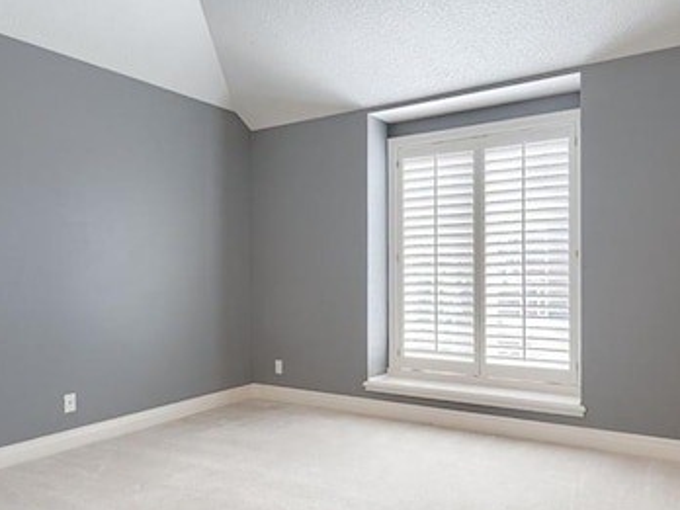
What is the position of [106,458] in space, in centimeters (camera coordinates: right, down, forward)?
(-141, 125, 354)

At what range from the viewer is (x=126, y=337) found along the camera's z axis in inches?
167

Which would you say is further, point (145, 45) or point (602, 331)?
point (145, 45)

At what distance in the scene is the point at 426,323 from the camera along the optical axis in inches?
177

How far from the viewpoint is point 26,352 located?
12.1ft

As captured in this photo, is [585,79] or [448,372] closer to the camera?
[585,79]

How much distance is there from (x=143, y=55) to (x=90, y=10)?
0.49 metres

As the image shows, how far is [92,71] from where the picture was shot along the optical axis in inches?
163

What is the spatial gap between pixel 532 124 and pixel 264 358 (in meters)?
3.01

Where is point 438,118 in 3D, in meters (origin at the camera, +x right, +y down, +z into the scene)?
(0.81, -1.09, 4.56)

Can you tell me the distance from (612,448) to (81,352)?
352cm

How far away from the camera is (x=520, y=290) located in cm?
395

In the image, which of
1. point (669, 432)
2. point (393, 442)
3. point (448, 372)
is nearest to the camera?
point (669, 432)

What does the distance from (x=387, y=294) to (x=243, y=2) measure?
2381 millimetres

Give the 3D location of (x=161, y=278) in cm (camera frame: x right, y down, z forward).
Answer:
(-135, 20, 452)

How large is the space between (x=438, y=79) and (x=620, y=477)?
282 centimetres

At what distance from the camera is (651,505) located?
248cm

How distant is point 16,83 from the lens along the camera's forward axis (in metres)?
3.73

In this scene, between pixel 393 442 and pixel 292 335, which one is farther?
pixel 292 335

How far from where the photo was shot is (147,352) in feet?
14.3

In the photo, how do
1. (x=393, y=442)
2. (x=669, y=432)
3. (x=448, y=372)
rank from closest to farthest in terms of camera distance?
(x=669, y=432) < (x=393, y=442) < (x=448, y=372)

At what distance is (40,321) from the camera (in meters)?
3.76

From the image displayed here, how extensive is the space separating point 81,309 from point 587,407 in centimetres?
340
